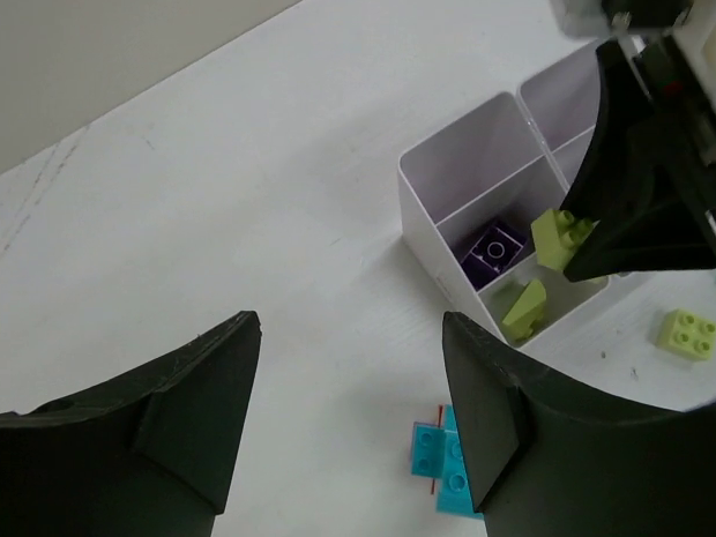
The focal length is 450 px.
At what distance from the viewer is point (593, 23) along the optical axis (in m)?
0.160

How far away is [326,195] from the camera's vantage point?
0.441 metres

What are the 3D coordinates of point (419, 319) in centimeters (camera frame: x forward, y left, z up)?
(39.8, -5.4, -4.5)

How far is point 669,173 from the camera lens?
18.7 cm

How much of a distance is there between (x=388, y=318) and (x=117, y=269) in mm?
267

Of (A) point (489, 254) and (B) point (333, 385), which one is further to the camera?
(B) point (333, 385)

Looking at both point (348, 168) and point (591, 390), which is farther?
point (348, 168)

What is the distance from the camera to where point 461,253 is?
1.315 feet

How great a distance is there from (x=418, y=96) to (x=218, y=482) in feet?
1.419

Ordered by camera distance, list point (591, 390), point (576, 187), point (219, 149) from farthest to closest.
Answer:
point (219, 149), point (576, 187), point (591, 390)

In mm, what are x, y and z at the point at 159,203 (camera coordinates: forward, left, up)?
(456, 199, 65)

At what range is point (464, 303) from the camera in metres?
0.347

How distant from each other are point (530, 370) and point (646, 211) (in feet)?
0.540

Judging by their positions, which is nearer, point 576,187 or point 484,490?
point 484,490

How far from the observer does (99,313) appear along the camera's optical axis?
428 millimetres

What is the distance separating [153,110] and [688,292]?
0.555 metres

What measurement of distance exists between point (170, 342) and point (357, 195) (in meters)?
0.221

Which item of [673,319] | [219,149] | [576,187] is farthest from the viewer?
[219,149]

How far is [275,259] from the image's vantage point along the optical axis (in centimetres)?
42.7

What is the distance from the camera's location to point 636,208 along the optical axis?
0.210m

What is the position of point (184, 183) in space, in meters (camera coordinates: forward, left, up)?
(0.461, 0.177, 0.087)

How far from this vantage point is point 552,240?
0.267m

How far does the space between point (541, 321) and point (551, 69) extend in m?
0.188
